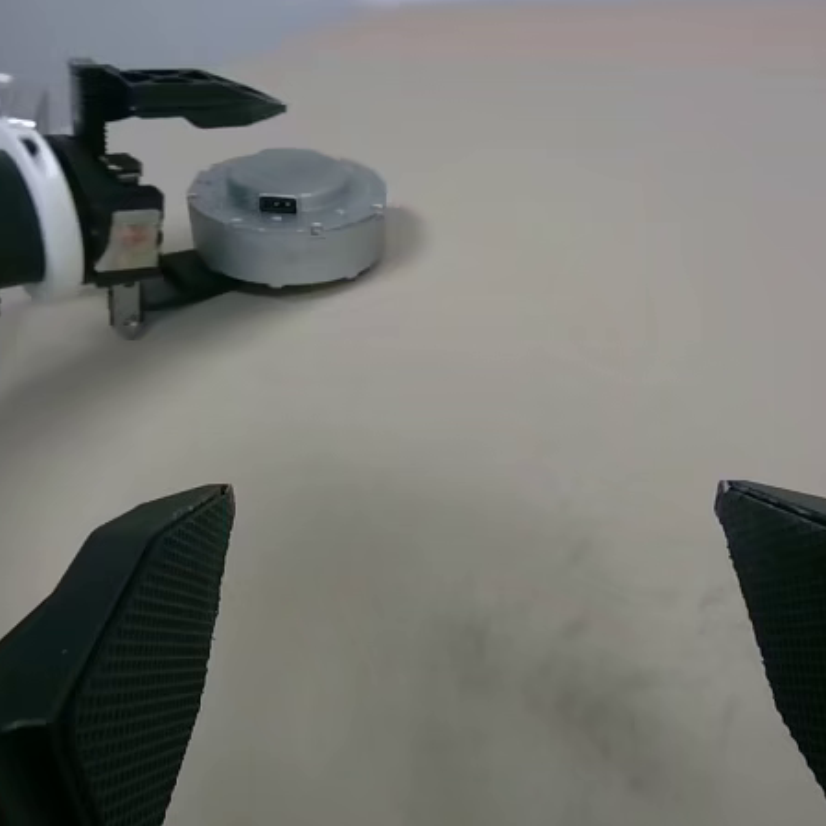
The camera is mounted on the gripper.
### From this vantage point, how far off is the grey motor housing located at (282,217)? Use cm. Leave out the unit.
30.2

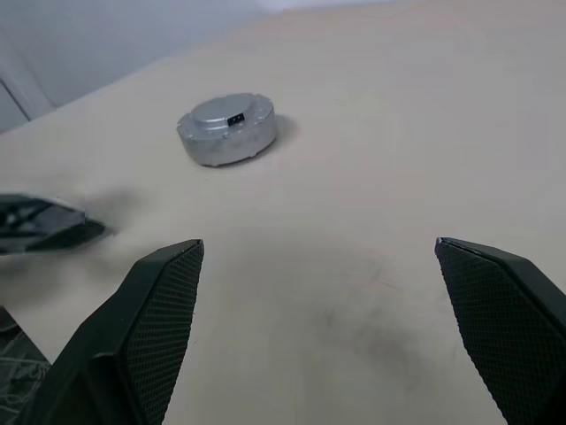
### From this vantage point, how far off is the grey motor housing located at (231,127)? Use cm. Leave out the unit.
30.1

